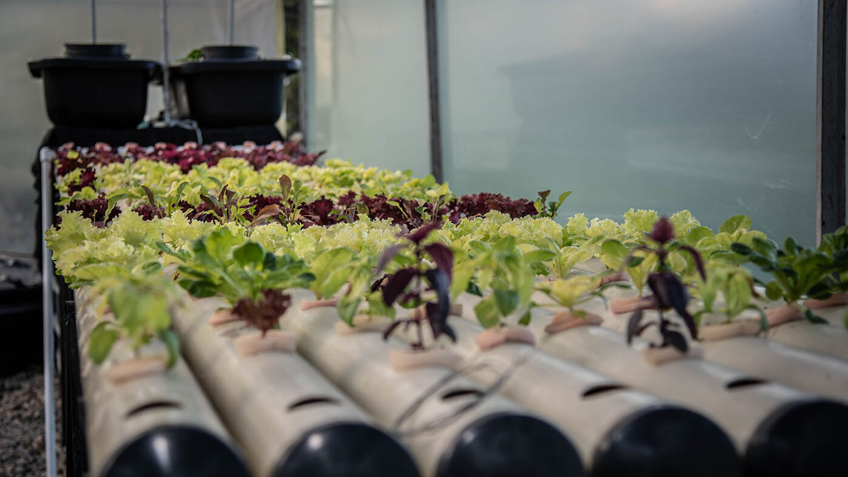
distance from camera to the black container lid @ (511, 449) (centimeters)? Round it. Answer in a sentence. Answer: The distance from the camera to the black container lid @ (511, 449) is 97 centimeters.
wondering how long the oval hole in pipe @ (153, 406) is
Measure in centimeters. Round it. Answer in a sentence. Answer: End to end, the oval hole in pipe @ (153, 406) spans about 5 centimeters.
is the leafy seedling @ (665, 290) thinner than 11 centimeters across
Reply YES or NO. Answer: YES.
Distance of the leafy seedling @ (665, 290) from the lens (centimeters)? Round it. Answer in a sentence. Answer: The camera sees the leafy seedling @ (665, 290) at a depth of 110 centimeters.
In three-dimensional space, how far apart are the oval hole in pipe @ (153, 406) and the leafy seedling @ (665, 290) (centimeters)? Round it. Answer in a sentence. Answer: The estimated distance from the leafy seedling @ (665, 290) to the oval hole in pipe @ (153, 406) is 48 centimeters.
